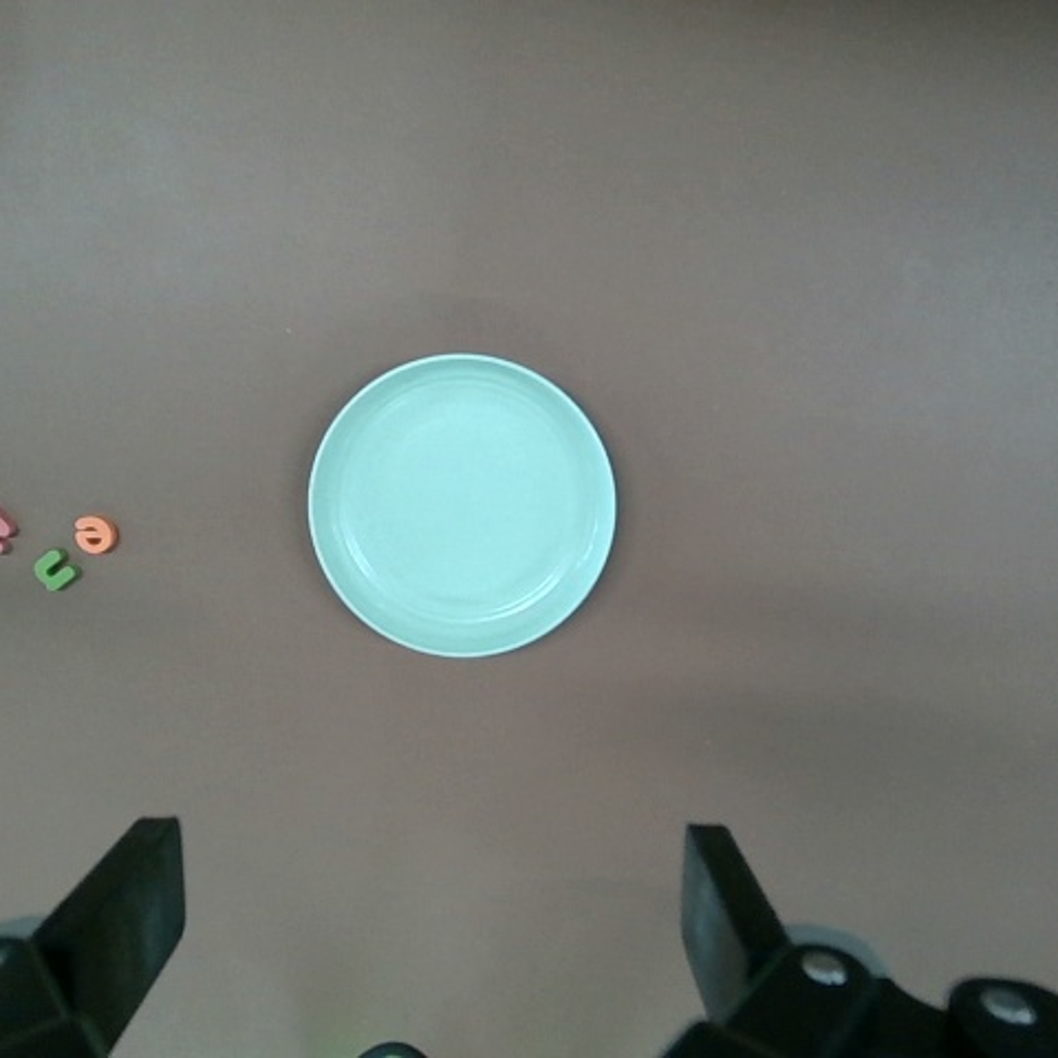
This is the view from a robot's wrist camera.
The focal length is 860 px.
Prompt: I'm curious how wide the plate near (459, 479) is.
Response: 0.197 m or so.

